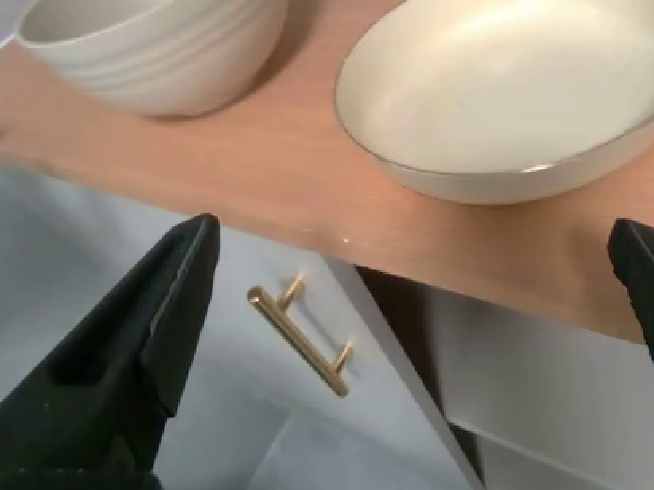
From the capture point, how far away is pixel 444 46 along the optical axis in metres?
0.251

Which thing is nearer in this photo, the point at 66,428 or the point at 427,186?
the point at 66,428

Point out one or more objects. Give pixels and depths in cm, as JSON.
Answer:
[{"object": "shallow cream plate", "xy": [525, 70], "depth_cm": 21.9}, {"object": "deep cream bowl", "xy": [161, 23], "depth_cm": 24.4}]

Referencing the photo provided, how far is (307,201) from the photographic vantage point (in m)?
0.215

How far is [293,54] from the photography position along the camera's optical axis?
305 millimetres

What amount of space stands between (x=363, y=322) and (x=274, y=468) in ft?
2.552

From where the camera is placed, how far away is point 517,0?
23.5cm

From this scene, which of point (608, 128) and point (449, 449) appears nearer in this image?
point (608, 128)

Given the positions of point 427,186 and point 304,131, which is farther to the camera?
point 304,131

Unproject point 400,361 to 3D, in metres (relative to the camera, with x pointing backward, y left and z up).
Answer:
(-0.410, -0.059, -0.093)

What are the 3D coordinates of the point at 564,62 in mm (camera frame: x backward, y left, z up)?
(-211, -101, 77)

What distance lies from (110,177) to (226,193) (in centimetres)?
8.4

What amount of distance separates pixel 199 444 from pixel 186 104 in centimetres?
74.9

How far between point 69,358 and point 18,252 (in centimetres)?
60.9

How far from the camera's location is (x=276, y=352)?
22.03 inches

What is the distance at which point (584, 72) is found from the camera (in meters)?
0.203

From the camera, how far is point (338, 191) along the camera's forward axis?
0.697 ft

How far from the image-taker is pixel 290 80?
28.5cm
